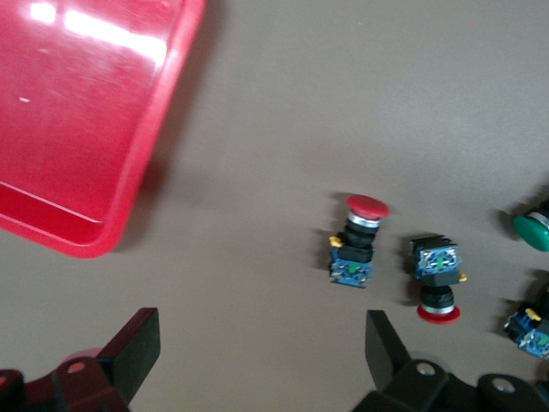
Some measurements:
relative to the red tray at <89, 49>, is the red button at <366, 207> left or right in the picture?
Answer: right
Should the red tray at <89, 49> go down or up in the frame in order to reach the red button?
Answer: down
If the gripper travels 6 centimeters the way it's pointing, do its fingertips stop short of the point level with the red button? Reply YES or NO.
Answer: YES
